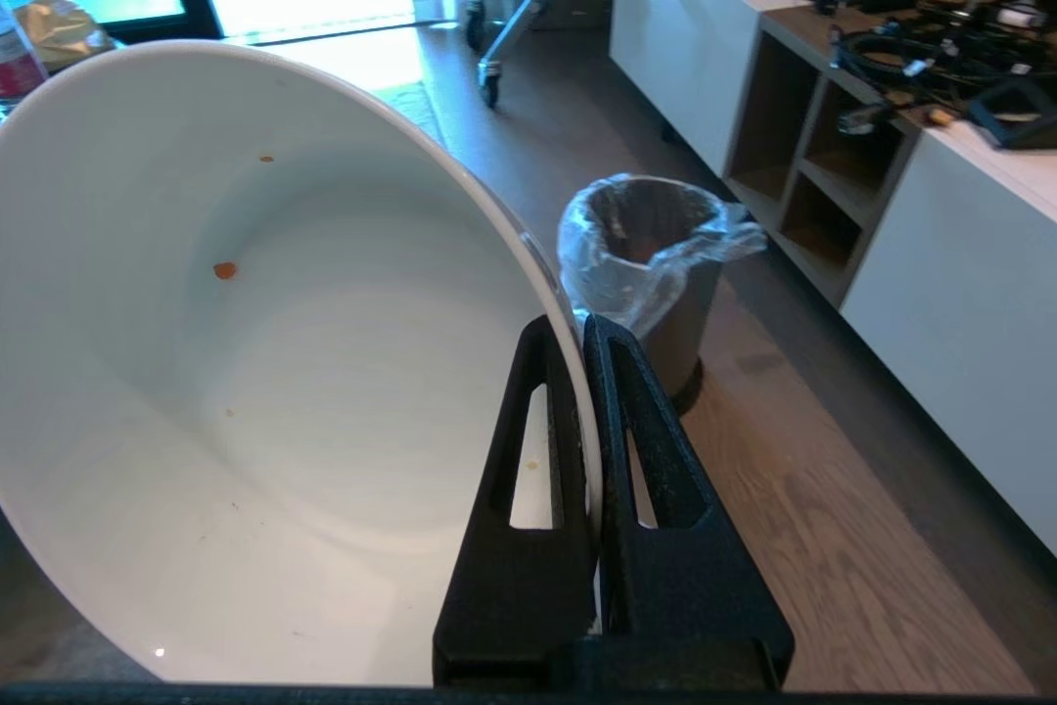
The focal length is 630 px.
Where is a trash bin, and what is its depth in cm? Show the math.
Location: (653, 233)
Endpoints: (559, 237), (708, 307)
Span in the image = √((708 - 559)² + (307 - 237)²) = 165 px
True span ≈ 23.0 cm
Distance = focal length · true span / span in the image = 630 · 23.0 / 165 = 87.8 cm
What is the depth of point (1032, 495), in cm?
79.6
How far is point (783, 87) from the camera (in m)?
1.14
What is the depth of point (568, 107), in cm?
162.2
